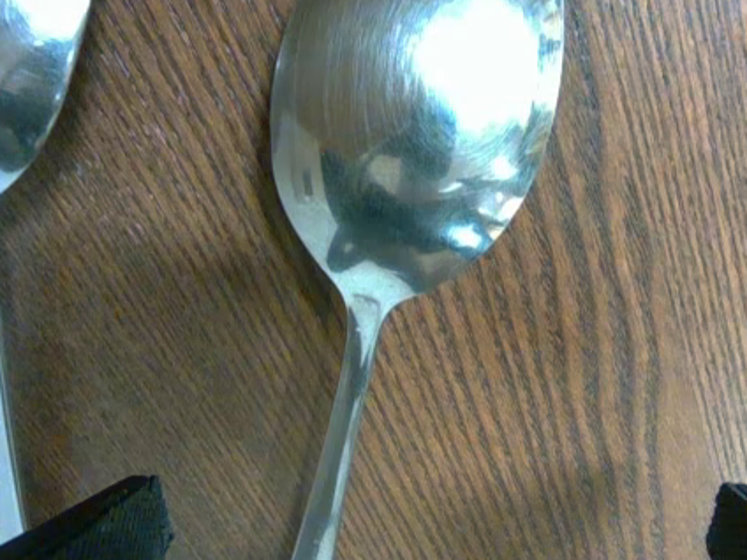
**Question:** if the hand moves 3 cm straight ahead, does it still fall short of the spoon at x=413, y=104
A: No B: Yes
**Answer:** A

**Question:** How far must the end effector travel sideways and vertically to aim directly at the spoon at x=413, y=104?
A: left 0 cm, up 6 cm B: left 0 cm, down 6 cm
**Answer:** A

